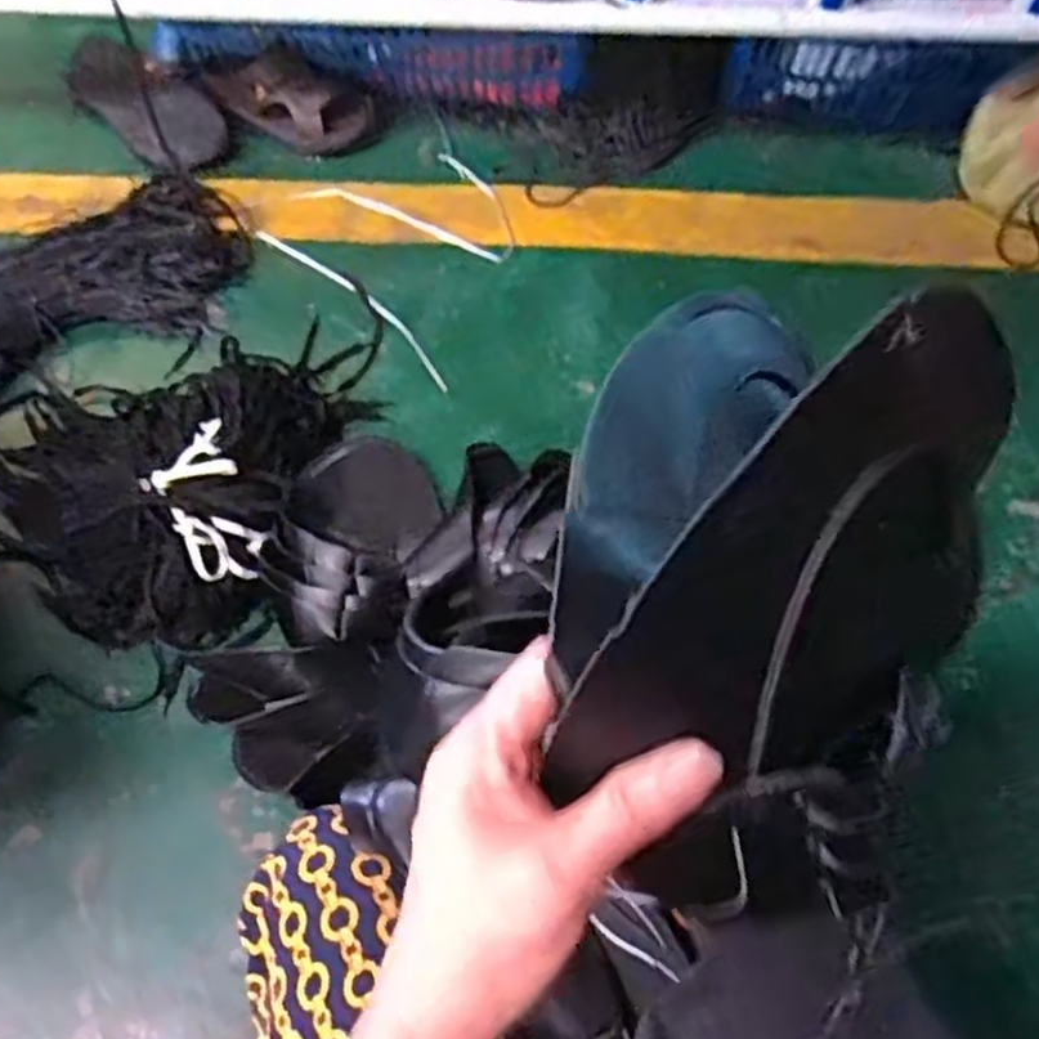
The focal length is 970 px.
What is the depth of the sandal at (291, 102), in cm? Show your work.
Opposite edges: (211, 67), (367, 143)
True size ≈ 24.7 cm
Apparent size = √((367 − 211)² + (143 − 67)²) = 174 px
Distance from the camera = focal length × true size ÷ apparent size = 970 × 24.7 ÷ 174 = 137.7 cm
